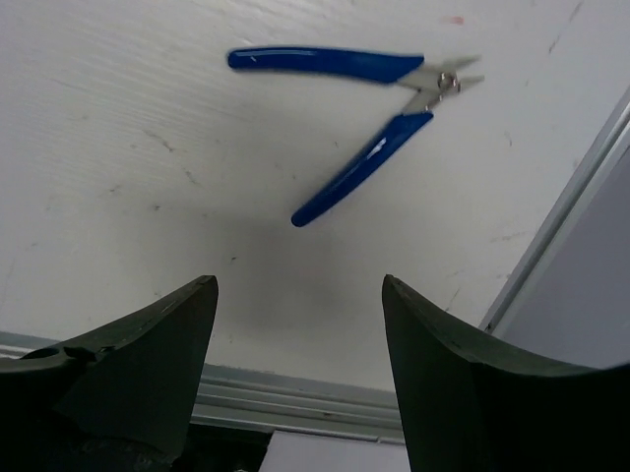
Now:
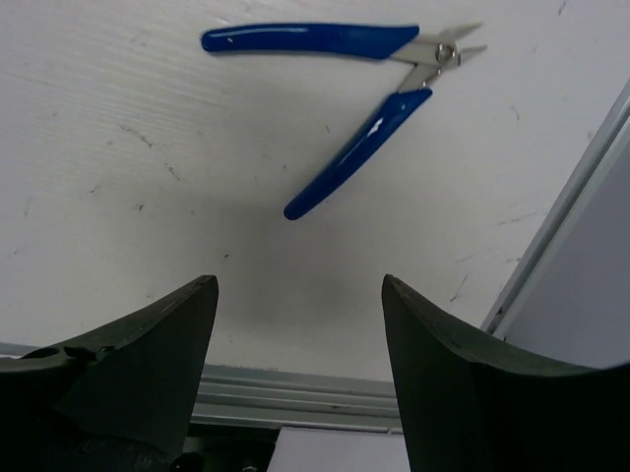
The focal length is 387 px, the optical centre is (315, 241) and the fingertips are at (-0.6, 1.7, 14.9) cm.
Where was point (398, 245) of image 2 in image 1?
[393, 257]
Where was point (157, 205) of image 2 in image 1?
[172, 206]
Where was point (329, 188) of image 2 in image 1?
[334, 198]
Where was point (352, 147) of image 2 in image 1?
[357, 163]
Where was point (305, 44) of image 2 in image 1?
[321, 67]
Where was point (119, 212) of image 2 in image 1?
[137, 212]
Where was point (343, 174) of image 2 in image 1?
[347, 187]
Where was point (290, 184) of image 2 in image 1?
[298, 194]
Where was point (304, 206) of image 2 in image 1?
[310, 215]
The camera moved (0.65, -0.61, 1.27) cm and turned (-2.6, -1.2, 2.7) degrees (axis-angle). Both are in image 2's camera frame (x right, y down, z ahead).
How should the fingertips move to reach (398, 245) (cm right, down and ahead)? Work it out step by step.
Match in image 1: (393, 257)
Lens distortion: small, but there's too little parallax to triangulate reliably
Depth by eye ~ 22.6 cm
Right of the camera = (x - centre x) * depth / focal length = (398 - 315) * 22.6 / 387 = 4.8 cm
Down from the camera = (y - centre y) * depth / focal length = (245 - 241) * 22.6 / 387 = 0.2 cm
From the fingertips = (right, down, depth) - fingertips = (4.8, 0.2, 22.6) - (-0.6, 1.7, 14.9) = (5.4, -1.5, 7.7) cm
Between the fingers? no
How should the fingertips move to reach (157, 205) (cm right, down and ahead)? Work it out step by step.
Match in image 1: (172, 206)
Lens distortion: small
Without the rotation = (172, 206) rotated by (2.6, 1.2, -2.7) degrees = (179, 195)
Parallax in x = 179 - 157 = 22 px
Pixels from centre = 179 - 315 = -136 px
Depth = (focal length * move right - pixels from centre * move ahead) / parallax = (387 * 0.65 - (-136) * 1.27) / 22 = (251.55 - (-172.72)) / 22 = 424.27 / 22 = 19.3 cm
Right of the camera = (x - centre x) * depth / focal length = (157 - 315) * 19.3 / 387 = -7.9 cm
Down from the camera = (y - centre y) * depth / focal length = (205 - 241) * 19.3 / 387 = -1.8 cm
From the fingertips = (right, down, depth) - fingertips = (-7.9, -1.8, 19.3) - (-0.6, 1.7, 14.9) = (-7.3, -3.5, 4.4) cm
Between the fingers? no
